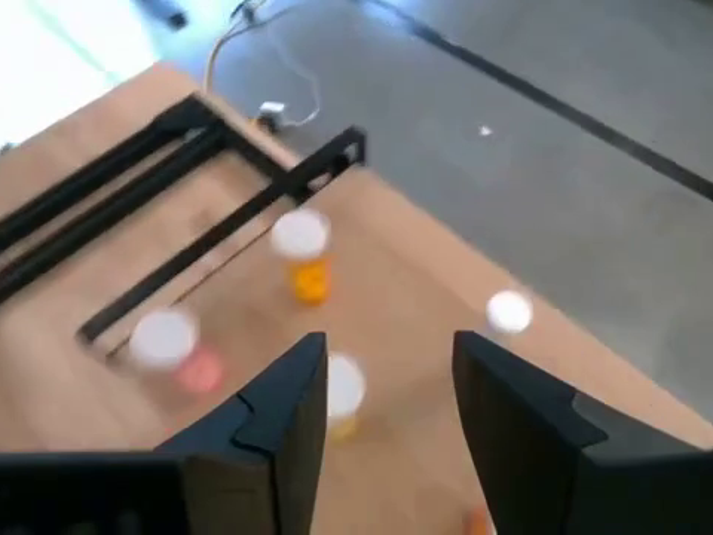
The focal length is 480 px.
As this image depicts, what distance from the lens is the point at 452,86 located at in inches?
72.19

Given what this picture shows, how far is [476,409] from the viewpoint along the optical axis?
9.1 centimetres

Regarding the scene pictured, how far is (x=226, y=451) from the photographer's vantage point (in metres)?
0.06

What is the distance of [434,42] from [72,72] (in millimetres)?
1462

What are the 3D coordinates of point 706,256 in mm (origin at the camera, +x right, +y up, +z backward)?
(1067, 34, -1464)

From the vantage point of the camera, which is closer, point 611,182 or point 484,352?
point 484,352

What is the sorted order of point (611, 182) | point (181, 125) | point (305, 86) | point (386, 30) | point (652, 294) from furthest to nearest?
point (386, 30) > point (305, 86) > point (611, 182) > point (652, 294) > point (181, 125)

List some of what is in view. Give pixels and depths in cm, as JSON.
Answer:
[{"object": "orange bottle", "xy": [303, 256], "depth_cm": 22.8}]

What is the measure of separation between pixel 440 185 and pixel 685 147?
2.953ft

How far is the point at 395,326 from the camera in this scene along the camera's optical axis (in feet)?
0.90

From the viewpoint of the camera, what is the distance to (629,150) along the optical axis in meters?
1.68

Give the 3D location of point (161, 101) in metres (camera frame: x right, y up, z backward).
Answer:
(-0.236, 0.200, -0.575)

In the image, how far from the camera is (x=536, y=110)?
177.0 centimetres

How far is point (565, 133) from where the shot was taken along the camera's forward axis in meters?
1.71

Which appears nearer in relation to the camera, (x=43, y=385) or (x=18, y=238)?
(x=43, y=385)

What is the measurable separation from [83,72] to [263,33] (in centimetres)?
73.4

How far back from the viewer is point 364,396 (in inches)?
9.98

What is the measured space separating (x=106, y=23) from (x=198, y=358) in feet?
7.63
